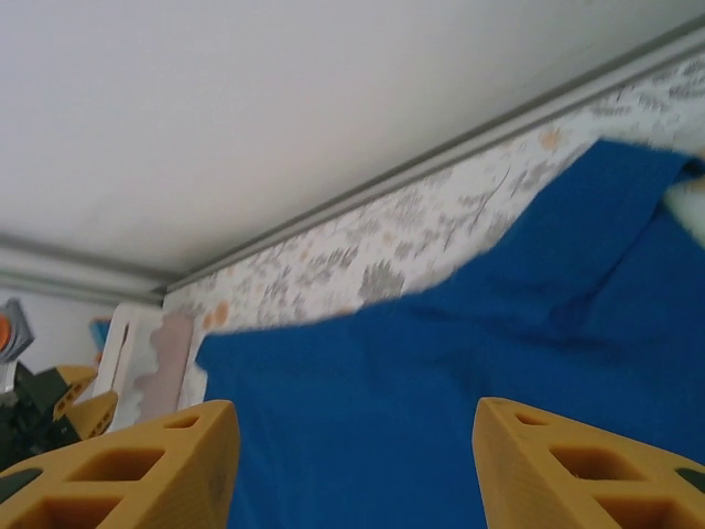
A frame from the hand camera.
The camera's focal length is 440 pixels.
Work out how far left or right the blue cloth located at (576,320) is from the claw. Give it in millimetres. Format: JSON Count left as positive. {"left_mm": -144}
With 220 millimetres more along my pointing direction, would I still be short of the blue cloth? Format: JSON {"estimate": false}
